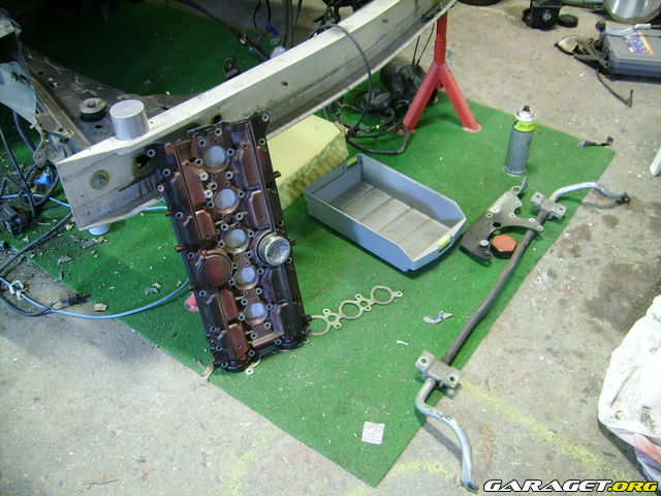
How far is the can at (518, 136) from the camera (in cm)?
198.1
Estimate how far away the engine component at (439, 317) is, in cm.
159.6
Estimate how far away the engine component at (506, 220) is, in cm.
182.6
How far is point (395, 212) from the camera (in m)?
1.789
